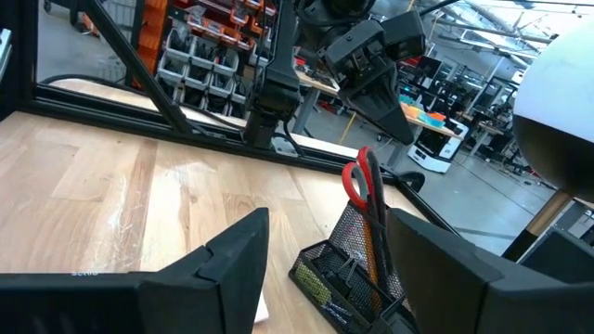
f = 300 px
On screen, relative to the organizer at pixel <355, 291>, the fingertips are higher.
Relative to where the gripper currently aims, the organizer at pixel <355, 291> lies 5 cm right and 19 cm down.
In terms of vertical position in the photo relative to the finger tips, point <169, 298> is further down.
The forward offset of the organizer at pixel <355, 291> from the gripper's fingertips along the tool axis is 17 cm.
